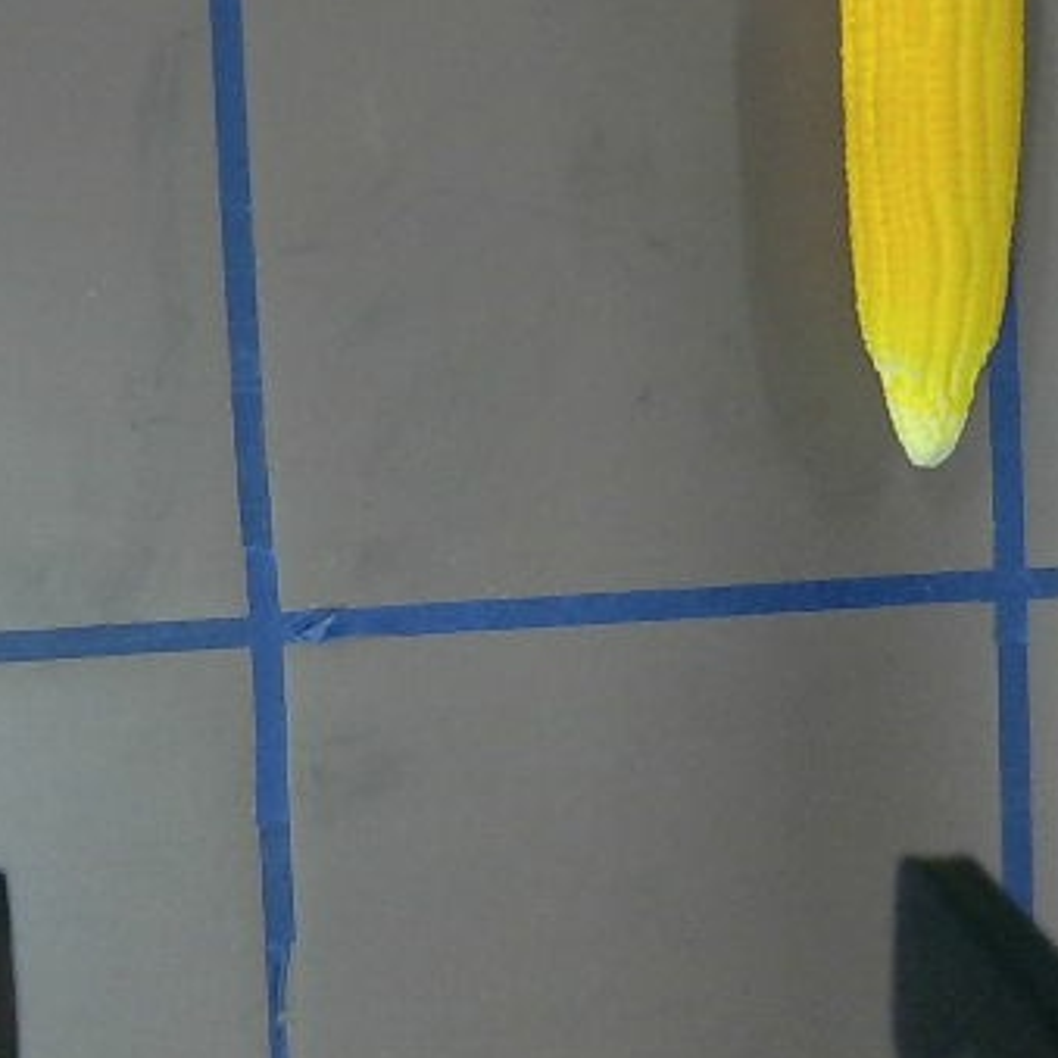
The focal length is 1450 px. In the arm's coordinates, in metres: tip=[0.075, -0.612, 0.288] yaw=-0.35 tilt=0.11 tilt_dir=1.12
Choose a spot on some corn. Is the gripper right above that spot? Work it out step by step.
Corn: at (931, 126)
Going straight down, the gripper lands at: (375, 568)
Error right in the picture ~ 0.159 m
Error up in the picture ~ 0.127 m
Picture right, in the arm's axes = (cos(yaw), sin(yaw)) = (cos(-0.35), sin(-0.35)) = (0.939, -0.343)
Picture up, in the arm's axes = (-sin(yaw), cos(yaw)) = (0.343, 0.939)
Move = error right * picture right + error up * picture up = 0.159 * (0.939, -0.343) + 0.127 * (0.343, 0.939) = (0.193, 0.065) m
Target = tip + move = (0.075, -0.612) + (0.193, 0.065) = (0.268, -0.547) m
Length of the move = sqrt(0.193**2 + 0.065**2) = 0.204 m
Lined up (within 0.02 m)? 0.204 >= 0.02, so no
